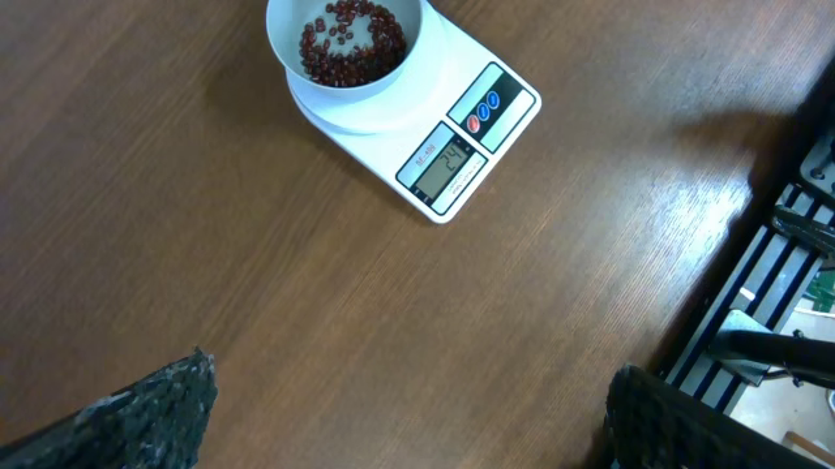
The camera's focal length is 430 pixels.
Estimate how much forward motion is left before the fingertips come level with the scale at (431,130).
30.9 centimeters
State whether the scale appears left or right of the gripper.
right
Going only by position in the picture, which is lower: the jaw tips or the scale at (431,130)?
the jaw tips
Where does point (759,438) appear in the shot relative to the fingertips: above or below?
below
